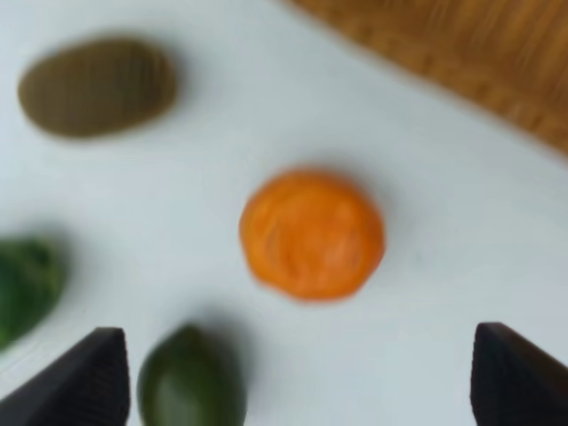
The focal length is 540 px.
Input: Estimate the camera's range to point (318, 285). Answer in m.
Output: 0.27 meters
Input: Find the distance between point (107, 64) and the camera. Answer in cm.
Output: 26 centimeters
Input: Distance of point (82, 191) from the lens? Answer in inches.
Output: 12 inches
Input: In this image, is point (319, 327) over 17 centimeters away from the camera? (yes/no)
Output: Yes
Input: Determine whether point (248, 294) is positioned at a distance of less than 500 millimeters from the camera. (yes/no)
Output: Yes
